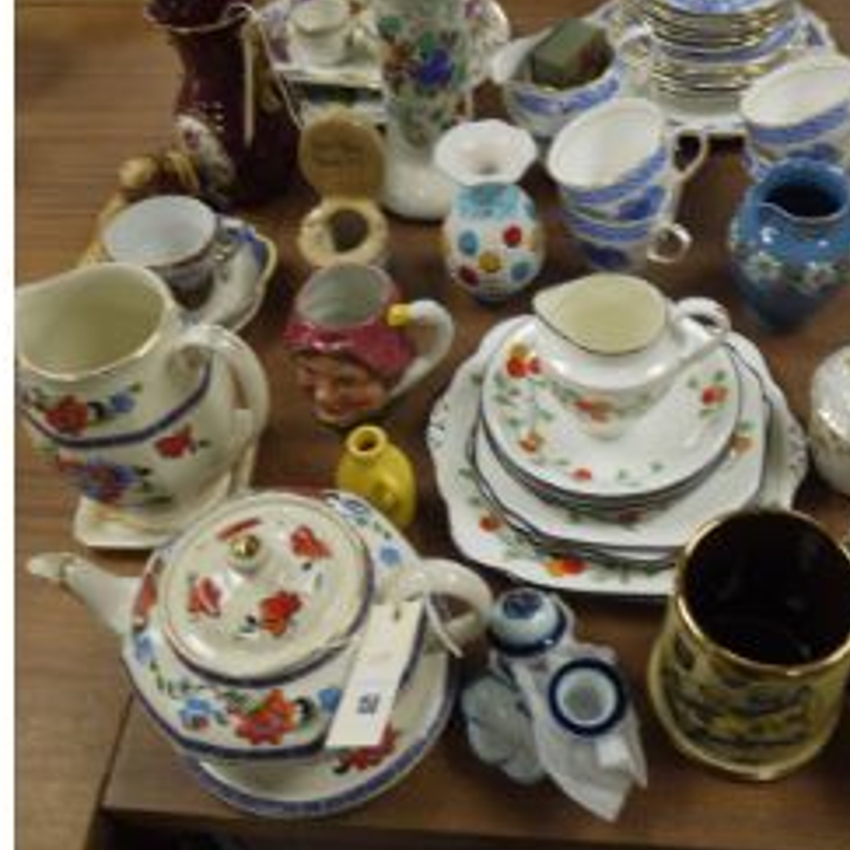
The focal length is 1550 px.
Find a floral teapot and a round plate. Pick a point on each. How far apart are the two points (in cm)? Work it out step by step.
Floral teapot: pixel (264, 617), depth: about 73.8 cm
Round plate: pixel (341, 764), depth: about 77.6 cm
Offset across the image: about 8.5 cm
Depth offset = 77.6 - 73.8 = 3.8 cm
Straight-line distance = sqrt(offset across the image^2 + depth offset^2) = sqrt(8.5^2 + 3.8^2) = 9.3 cm
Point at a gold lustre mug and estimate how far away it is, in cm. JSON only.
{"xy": [760, 641], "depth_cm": 79.6}
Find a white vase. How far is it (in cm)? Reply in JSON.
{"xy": [414, 19], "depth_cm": 99.7}
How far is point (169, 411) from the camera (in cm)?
82.7
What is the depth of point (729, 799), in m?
0.784
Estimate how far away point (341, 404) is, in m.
0.924
